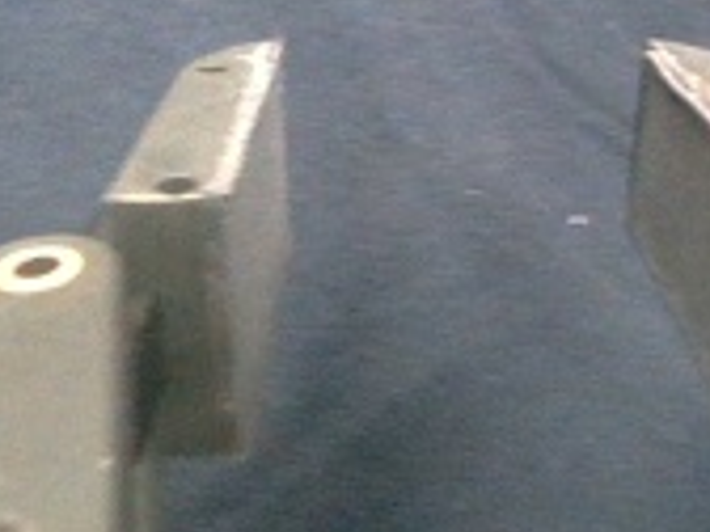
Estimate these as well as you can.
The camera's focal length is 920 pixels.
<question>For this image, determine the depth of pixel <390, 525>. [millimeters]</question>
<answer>134 mm.</answer>
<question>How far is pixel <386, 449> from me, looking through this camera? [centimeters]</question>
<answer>13.9 cm.</answer>
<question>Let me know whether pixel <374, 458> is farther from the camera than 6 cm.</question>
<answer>Yes.</answer>
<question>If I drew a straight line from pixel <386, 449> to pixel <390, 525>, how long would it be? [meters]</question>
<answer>0.011 m.</answer>
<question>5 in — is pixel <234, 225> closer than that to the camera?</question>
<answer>Yes.</answer>
